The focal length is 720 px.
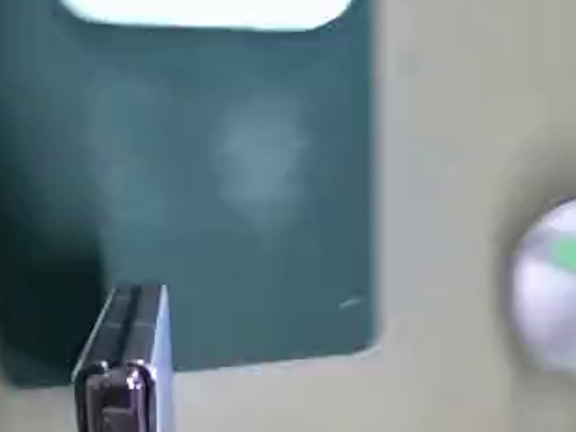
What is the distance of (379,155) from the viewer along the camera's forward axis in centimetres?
31.9

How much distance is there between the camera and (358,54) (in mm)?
311

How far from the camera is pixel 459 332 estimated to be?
1.114 feet

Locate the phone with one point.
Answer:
(125, 369)

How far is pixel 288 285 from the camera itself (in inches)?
12.10

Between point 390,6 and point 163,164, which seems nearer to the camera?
point 163,164

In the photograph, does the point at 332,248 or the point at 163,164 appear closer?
the point at 163,164

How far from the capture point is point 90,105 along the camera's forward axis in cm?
27.3

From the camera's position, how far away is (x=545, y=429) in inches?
14.19

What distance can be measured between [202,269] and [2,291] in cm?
8.0

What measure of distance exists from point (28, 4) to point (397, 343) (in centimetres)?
21.0

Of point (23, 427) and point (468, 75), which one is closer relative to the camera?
point (23, 427)

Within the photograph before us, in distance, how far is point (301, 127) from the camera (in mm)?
304

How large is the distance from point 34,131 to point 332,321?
148mm

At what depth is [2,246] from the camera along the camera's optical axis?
10.43 inches

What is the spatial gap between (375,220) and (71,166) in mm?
131

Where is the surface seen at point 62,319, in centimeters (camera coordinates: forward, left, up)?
(27.5, 8.9, -4.1)

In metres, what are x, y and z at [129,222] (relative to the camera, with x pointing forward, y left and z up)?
(0.282, 0.063, -0.003)
